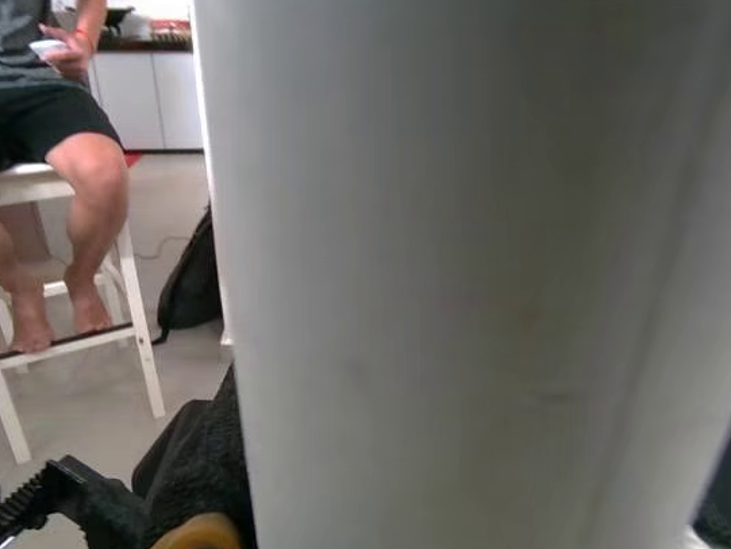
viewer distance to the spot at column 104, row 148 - 109 cm.
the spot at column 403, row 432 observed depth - 5 cm.
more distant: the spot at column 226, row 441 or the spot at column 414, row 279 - The spot at column 226, row 441.
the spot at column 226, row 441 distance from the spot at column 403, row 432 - 3 cm.
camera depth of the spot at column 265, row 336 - 5 cm.
